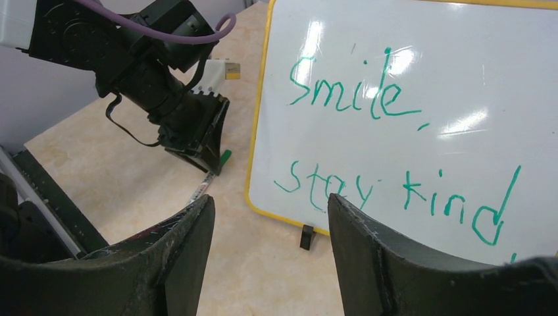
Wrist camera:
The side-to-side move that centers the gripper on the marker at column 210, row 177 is 108 mm left.
